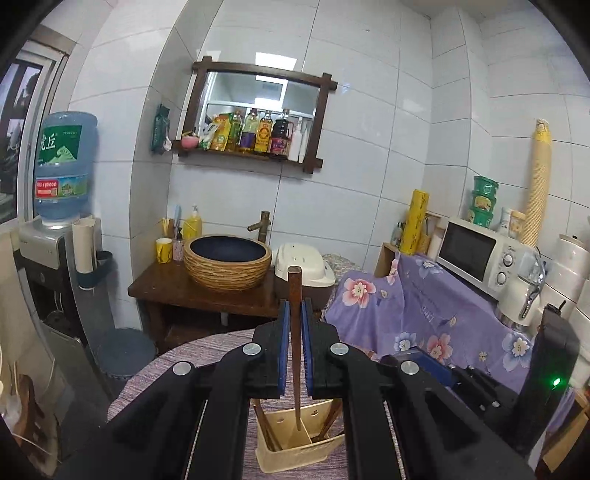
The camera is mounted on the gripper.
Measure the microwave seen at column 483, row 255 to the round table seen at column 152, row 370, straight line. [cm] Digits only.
120.9
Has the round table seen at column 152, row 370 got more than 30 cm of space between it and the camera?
Yes.
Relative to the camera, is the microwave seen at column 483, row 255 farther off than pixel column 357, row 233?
No.
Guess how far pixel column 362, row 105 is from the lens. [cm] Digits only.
107.3
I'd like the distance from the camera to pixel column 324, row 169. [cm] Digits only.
116.6
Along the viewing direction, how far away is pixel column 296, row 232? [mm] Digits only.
1252
